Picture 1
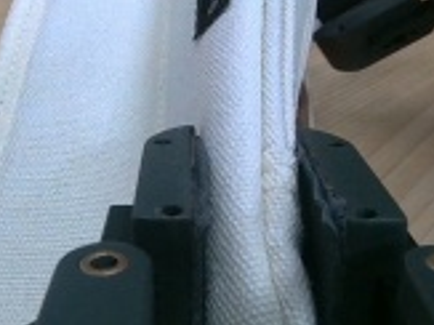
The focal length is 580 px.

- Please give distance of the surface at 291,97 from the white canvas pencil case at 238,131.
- 0.6 inches
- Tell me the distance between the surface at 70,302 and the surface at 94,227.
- 4.2 inches
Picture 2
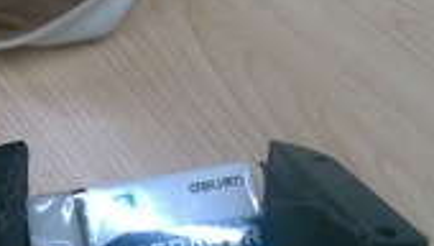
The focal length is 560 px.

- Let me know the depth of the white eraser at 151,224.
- 3.3 inches
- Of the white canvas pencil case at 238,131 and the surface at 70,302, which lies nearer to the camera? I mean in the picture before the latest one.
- The surface at 70,302
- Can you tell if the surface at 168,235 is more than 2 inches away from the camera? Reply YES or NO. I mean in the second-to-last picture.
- YES
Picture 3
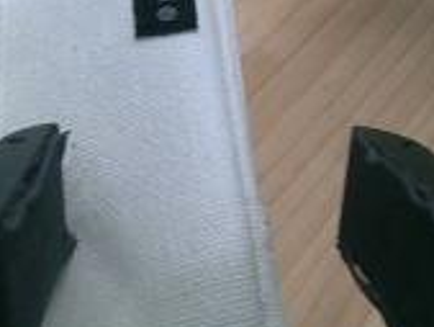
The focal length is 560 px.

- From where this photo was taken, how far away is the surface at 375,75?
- 7.7 inches
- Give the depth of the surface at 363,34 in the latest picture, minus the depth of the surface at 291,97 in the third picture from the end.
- 3.4 inches
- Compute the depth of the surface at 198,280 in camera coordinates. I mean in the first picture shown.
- 3.4 inches
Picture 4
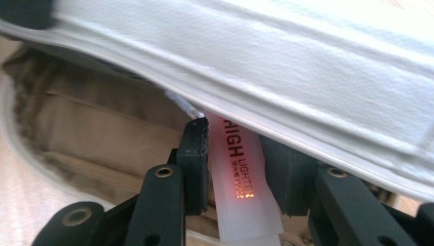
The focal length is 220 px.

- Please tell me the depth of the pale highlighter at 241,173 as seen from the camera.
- 3.3 inches
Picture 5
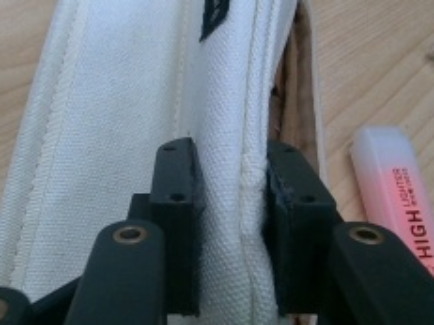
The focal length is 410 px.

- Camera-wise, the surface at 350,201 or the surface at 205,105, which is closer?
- The surface at 205,105
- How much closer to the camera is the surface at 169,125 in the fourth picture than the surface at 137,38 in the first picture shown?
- 3.3 inches
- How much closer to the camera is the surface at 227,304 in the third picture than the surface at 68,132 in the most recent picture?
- 2.8 inches
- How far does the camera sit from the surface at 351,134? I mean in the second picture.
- 7.3 inches
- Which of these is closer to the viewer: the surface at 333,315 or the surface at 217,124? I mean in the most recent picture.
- The surface at 333,315
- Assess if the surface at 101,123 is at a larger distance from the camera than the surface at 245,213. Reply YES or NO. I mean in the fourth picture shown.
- YES
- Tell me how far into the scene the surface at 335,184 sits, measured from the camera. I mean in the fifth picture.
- 6.8 inches
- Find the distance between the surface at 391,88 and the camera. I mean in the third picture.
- 7.6 inches
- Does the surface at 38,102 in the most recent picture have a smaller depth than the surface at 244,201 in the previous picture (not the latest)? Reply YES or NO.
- NO
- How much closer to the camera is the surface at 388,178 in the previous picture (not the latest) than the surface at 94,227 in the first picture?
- 4.0 inches
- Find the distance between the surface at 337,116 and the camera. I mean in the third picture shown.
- 7.2 inches
